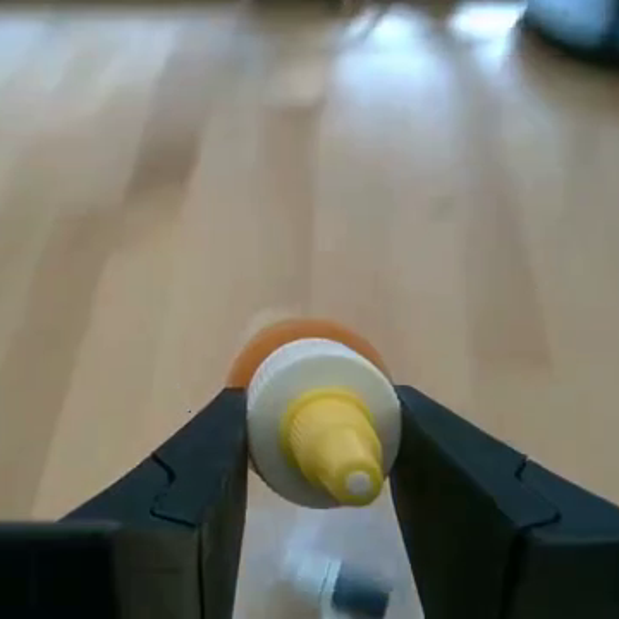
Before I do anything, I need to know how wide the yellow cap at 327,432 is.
around 0.013 metres
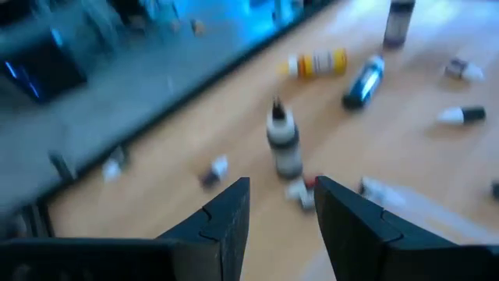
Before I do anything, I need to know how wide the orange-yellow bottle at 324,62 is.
around 0.036 metres
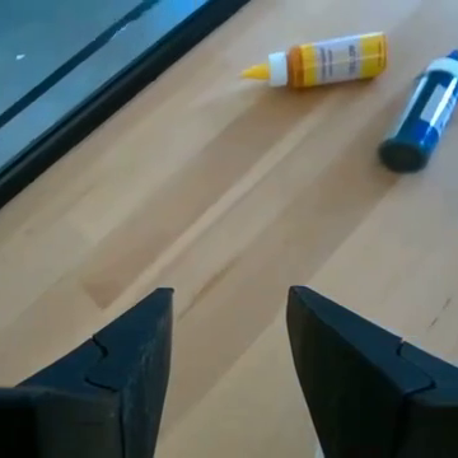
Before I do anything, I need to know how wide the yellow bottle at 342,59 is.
around 0.034 metres
